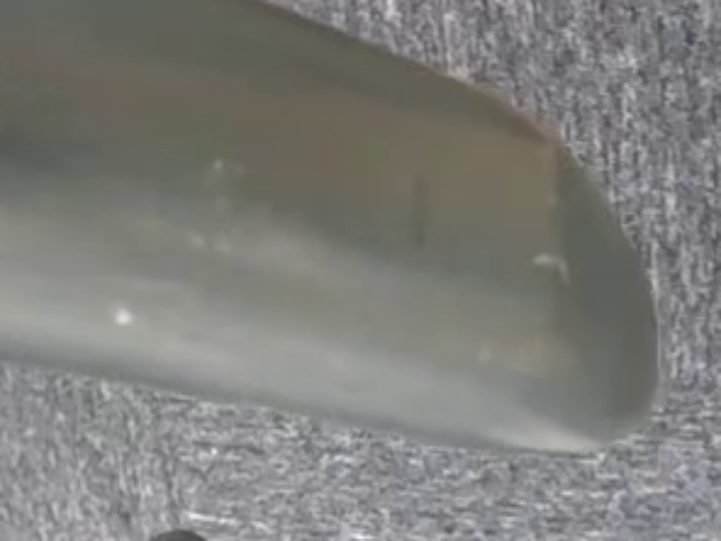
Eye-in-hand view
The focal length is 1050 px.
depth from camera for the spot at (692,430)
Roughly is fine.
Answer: 66 centimeters.
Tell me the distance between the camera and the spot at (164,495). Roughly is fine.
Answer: 86 centimeters.
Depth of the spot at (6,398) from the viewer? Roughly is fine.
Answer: 91 centimeters.
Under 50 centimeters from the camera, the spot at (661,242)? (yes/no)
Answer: No.
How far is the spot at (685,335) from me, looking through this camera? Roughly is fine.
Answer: 65 centimeters.
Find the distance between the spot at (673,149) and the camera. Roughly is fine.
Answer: 63 centimeters.
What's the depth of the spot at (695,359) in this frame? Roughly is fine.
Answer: 65 centimeters.
